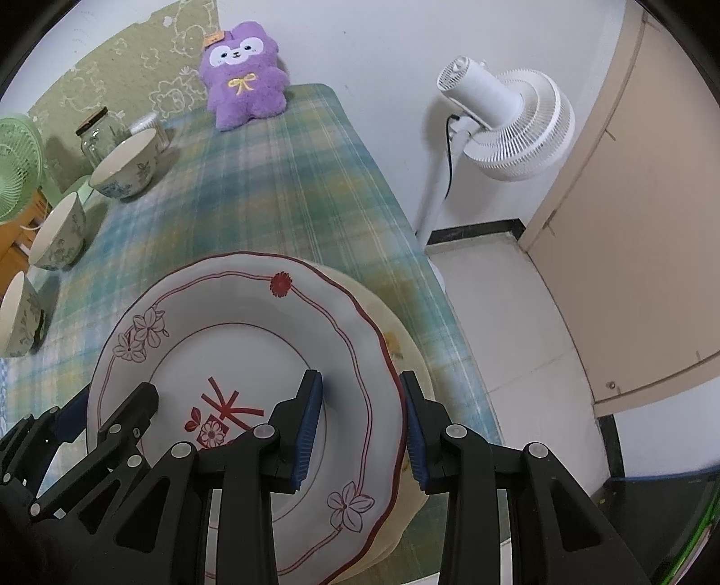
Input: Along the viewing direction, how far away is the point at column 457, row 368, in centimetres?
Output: 18.4cm.
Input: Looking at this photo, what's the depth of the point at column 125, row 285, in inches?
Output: 8.6in.
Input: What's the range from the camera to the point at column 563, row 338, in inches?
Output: 36.8in.
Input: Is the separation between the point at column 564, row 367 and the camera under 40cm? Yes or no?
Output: No.
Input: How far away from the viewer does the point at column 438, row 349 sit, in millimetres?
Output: 190mm.
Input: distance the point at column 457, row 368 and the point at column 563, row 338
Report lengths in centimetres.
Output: 110.3cm.
